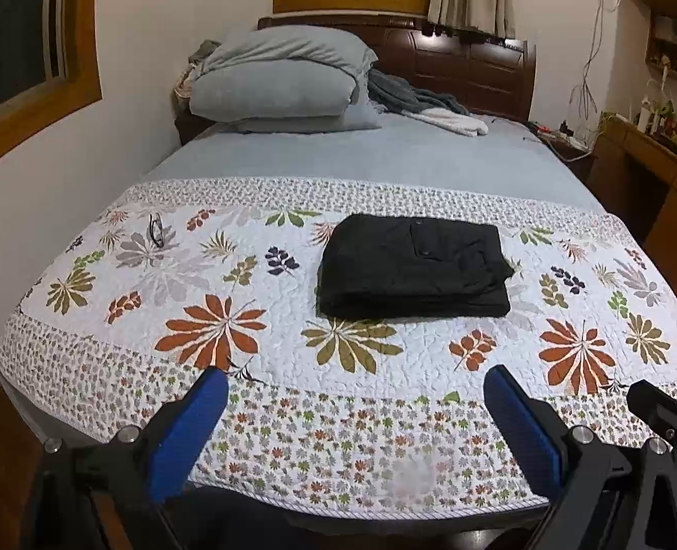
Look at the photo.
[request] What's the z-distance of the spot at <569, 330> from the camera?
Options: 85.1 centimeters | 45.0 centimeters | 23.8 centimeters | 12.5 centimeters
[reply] 45.0 centimeters
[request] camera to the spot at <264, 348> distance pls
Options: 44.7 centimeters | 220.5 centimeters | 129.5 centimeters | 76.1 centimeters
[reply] 44.7 centimeters
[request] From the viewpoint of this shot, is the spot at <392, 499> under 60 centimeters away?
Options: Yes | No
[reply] Yes
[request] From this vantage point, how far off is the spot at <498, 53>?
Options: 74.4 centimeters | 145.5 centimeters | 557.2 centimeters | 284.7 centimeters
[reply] 145.5 centimeters
